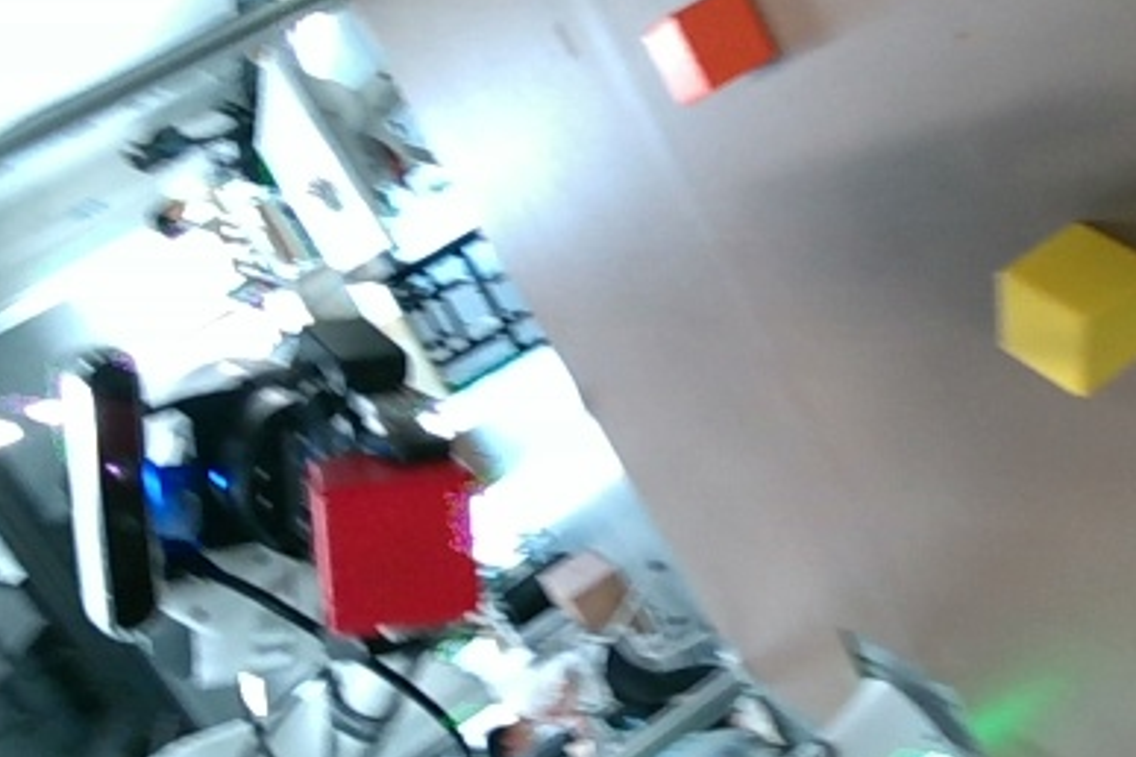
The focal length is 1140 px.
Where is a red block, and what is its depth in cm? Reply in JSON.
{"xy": [714, 39], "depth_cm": 65.3}
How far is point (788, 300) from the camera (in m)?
0.854
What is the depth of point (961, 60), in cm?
53.3
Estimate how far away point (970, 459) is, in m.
0.744
